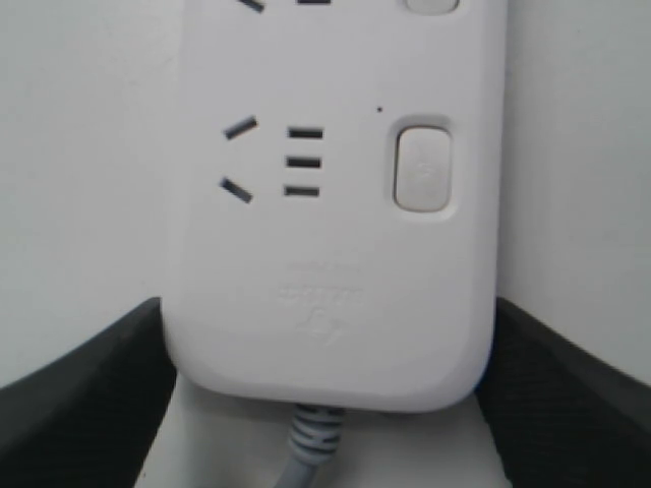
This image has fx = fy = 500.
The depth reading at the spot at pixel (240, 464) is 0.13 m.
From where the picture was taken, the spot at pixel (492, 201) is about 0.10 m away.
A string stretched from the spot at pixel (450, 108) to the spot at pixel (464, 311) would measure 0.04 m.
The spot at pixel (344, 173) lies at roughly 0.10 m from the camera.
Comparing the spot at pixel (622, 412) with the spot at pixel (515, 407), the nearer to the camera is the spot at pixel (622, 412).
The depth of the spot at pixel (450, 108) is 0.10 m.
